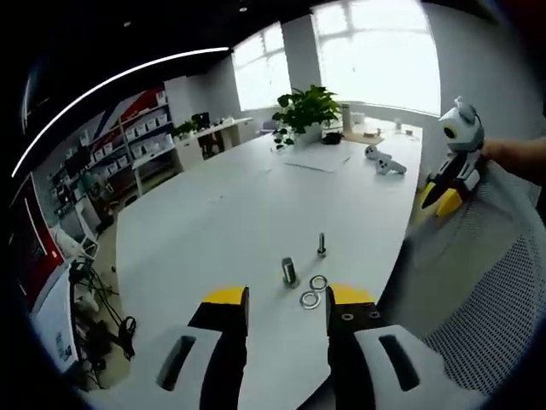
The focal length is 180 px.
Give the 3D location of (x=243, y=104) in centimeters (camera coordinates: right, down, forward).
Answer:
(-101.7, -255.3, 389.3)

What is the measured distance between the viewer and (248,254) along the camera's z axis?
402mm

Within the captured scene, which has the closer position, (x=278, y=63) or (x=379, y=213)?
(x=379, y=213)

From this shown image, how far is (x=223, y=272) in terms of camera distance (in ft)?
1.190

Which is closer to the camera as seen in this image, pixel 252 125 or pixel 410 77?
pixel 410 77

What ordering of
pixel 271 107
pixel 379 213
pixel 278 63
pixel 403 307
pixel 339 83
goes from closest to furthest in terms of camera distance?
pixel 403 307 < pixel 379 213 < pixel 339 83 < pixel 278 63 < pixel 271 107

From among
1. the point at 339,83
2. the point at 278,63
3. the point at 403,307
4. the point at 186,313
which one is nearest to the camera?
the point at 403,307

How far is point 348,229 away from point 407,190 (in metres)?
0.296

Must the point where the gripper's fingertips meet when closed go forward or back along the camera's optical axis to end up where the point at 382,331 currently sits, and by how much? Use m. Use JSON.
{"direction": "back", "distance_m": 0.071}

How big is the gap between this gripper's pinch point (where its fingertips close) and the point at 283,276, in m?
0.232

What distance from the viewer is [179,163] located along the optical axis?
272.7 cm

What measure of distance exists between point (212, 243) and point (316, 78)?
288.3 centimetres

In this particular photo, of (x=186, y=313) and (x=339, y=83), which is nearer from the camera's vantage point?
(x=186, y=313)

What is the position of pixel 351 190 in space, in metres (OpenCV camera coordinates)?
(0.214, -0.053, 0.551)

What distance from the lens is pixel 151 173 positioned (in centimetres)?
380.9

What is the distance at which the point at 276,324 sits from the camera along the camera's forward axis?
0.258 meters

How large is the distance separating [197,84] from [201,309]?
642.4 centimetres

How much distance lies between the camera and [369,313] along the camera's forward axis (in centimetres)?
7.0

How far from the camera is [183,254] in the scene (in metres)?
0.423

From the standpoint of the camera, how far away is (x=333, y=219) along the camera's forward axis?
45.6 cm

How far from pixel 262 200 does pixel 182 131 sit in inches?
129.23

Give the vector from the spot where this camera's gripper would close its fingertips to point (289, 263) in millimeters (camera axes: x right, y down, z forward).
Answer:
(11, 41, 162)

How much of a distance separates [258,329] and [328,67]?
2997 millimetres

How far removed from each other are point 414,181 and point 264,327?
2.164ft

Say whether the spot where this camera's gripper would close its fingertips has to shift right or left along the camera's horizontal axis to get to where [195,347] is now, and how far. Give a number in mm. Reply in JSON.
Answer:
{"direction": "left", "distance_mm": 31}

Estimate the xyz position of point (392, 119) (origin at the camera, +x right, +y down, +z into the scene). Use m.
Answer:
(1.425, -1.158, 1.853)

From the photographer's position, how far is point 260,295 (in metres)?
0.311
